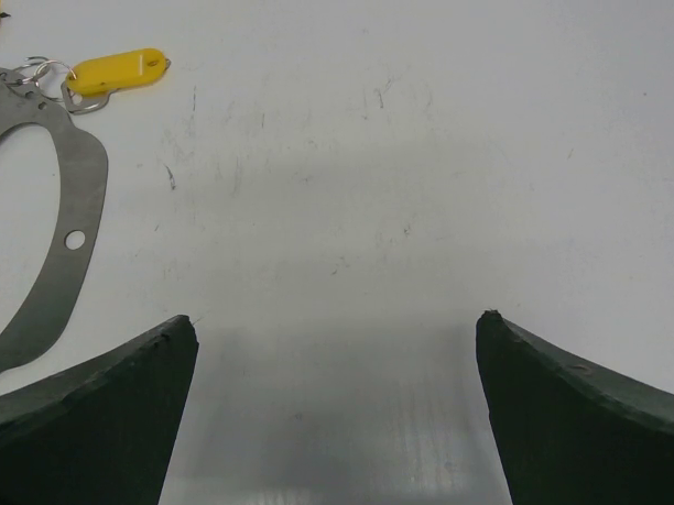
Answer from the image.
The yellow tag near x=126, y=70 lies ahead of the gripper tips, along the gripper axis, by 13.1 cm.
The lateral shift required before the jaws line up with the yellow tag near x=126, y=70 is 9.9 cm to the left.
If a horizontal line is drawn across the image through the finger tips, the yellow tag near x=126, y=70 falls above it.
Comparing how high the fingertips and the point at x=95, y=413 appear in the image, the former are higher.
